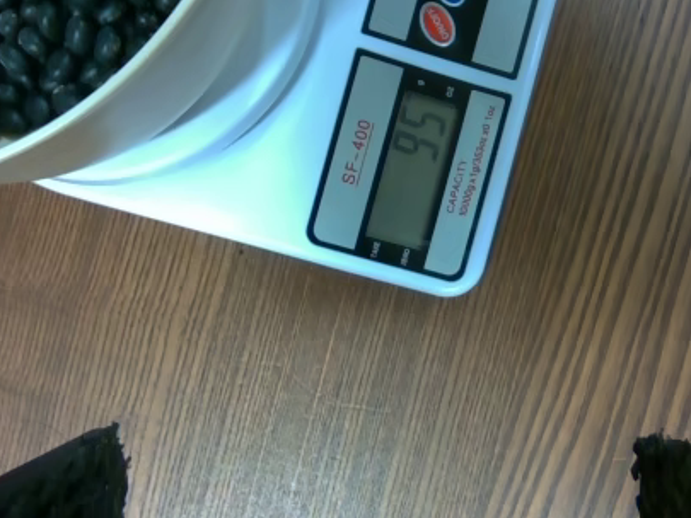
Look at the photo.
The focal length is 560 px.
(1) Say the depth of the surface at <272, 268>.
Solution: About 8.4 in.
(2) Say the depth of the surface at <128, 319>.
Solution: About 8.6 in.
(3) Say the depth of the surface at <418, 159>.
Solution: About 7.4 in.
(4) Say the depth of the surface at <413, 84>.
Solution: About 7.4 in.
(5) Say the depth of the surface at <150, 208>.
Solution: About 7.6 in.
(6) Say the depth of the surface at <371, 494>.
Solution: About 8.1 in.
